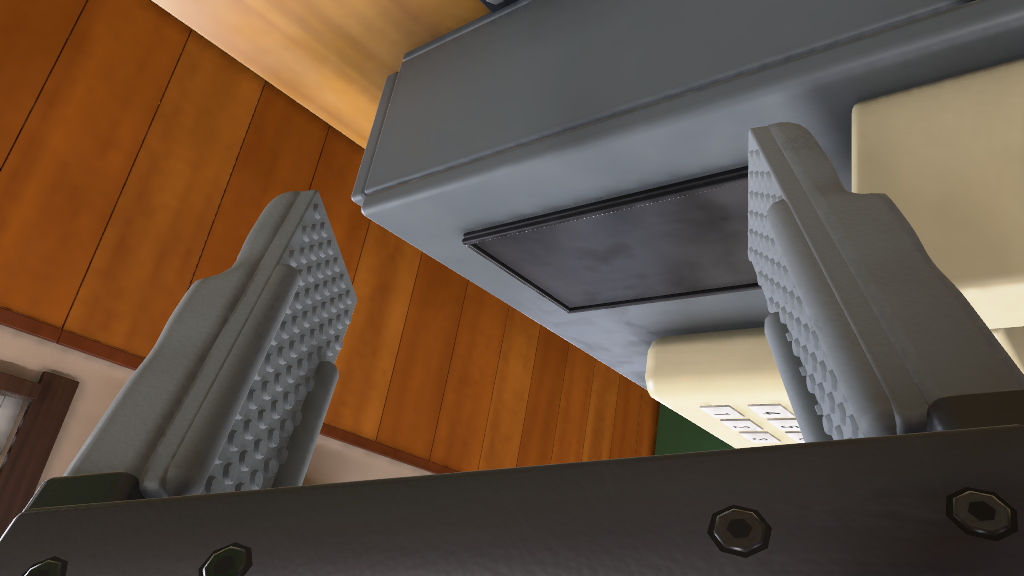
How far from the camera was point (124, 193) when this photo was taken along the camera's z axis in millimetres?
1691

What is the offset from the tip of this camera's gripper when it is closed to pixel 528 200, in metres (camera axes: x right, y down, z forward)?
(0.002, -0.024, 0.173)

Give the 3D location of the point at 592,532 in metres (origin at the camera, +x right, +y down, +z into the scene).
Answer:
(0.007, 0.020, 0.062)

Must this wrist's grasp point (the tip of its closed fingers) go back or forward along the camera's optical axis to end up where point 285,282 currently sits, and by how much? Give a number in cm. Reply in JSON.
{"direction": "back", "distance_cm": 2.8}

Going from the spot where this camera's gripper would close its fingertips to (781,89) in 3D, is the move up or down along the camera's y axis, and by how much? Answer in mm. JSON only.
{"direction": "up", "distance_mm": 48}

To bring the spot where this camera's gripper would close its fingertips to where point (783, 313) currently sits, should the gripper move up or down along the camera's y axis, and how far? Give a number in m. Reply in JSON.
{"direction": "down", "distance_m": 0.018}

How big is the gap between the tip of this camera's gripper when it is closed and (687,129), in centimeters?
12.9

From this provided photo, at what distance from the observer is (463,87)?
353 mm

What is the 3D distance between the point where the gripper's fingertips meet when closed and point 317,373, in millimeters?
52

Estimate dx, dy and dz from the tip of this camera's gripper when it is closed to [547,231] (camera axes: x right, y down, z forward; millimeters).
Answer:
(11, -12, 190)

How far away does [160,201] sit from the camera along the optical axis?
5.744 feet

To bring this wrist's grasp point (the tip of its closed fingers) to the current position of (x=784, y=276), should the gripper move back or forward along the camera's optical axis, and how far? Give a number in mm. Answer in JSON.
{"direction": "back", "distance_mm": 32}

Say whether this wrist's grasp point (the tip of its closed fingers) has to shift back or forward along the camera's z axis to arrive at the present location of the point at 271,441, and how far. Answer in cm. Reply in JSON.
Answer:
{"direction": "back", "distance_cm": 3.5}

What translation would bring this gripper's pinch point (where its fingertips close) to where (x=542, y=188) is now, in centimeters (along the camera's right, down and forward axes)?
(0.8, -2.8, 16.2)

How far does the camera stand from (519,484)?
0.07 m

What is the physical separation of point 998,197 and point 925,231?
0.060 feet

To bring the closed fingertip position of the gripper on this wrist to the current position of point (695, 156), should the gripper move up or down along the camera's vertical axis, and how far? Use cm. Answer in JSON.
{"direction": "up", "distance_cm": 3.4}

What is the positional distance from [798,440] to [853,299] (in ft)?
1.25

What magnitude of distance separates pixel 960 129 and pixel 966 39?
0.02 metres

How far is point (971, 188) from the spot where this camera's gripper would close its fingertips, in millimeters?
126
